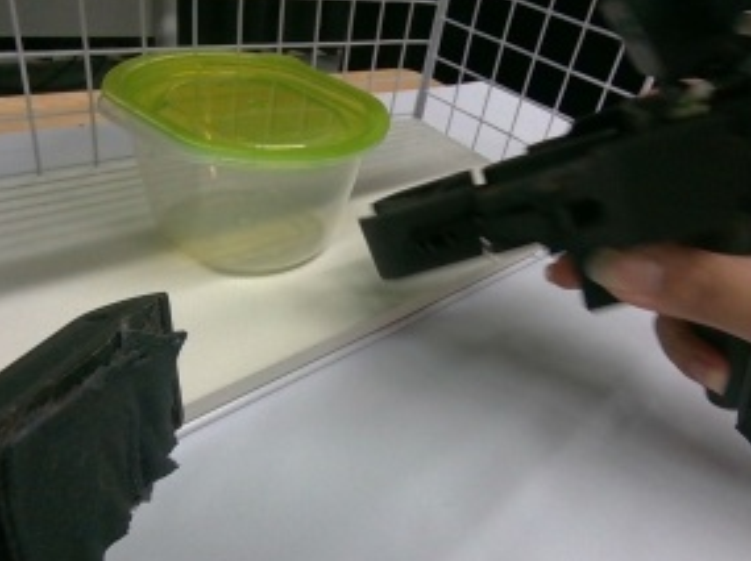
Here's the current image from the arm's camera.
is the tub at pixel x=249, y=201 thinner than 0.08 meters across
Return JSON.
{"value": false}
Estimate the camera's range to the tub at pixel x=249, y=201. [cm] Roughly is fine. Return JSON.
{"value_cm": 21}
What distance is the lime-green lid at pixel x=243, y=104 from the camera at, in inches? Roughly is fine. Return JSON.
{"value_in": 10}
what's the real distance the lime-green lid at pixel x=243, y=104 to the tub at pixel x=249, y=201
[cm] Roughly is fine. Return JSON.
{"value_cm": 7}
